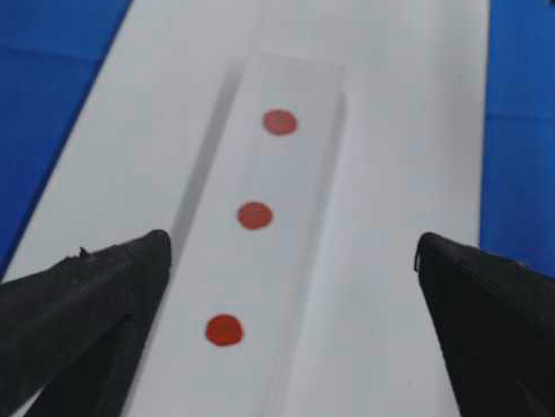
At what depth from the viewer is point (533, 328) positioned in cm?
10.1

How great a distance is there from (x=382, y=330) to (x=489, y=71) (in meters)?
0.190

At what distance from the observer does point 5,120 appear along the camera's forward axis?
405mm

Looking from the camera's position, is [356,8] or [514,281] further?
[356,8]

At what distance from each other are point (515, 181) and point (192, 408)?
0.211m

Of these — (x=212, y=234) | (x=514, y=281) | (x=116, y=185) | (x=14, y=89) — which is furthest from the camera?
(x=14, y=89)

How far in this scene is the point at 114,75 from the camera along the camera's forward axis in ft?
1.386

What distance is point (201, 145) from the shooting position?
0.392 m

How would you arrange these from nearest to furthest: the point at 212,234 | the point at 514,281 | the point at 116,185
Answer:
the point at 514,281, the point at 212,234, the point at 116,185

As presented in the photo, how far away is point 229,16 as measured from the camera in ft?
1.487

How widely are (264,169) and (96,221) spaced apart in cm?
8.8

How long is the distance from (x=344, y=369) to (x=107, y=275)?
0.681 feet

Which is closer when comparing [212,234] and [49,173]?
[212,234]

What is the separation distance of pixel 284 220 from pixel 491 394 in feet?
0.712

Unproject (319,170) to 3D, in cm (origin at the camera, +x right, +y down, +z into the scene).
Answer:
(2.1, -1.9, 36.1)

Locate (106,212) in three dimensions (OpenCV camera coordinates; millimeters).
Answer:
(-86, 2, 366)

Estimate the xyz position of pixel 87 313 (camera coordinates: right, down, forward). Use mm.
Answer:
(-31, 17, 118)

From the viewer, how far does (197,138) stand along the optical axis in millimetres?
395

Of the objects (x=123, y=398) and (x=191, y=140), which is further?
(x=191, y=140)

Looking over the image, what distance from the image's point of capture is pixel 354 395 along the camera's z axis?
31.1 cm

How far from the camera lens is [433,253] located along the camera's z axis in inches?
5.92

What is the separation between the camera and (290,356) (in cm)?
31.9

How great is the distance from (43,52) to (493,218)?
10.90 inches
